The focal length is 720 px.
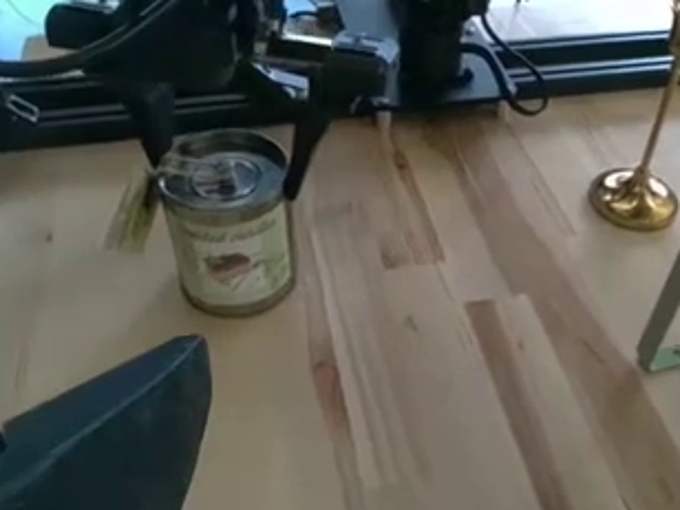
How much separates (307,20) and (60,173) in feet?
0.991

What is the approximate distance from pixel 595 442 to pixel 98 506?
36.7 centimetres

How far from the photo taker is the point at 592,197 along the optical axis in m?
0.534

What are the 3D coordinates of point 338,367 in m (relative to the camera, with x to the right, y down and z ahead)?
(0.001, 0.068, 0.435)

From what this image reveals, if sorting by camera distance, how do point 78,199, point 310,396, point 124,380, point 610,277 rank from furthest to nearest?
point 78,199, point 610,277, point 310,396, point 124,380

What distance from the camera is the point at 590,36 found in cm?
68.8

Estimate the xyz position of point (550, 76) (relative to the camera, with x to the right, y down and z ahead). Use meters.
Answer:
(0.195, -0.165, 0.636)

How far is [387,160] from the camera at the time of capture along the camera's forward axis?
0.577 m

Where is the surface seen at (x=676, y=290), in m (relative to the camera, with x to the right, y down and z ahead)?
(0.185, 0.020, 0.375)

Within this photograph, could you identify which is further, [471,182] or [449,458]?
[471,182]

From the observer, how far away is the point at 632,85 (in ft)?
2.118

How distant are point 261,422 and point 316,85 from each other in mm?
190

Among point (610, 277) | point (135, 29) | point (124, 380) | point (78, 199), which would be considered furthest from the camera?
point (78, 199)

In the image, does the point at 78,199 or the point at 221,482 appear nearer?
the point at 221,482

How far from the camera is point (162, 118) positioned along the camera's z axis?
1.388 feet

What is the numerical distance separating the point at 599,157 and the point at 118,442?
0.558m

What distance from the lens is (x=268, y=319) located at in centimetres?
46.4

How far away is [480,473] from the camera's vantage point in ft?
1.259

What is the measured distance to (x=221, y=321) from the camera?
46.5cm

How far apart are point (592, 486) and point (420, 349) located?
128 millimetres

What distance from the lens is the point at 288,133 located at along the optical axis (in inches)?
23.90

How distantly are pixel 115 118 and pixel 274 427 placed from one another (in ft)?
1.039

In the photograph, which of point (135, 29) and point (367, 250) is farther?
point (367, 250)
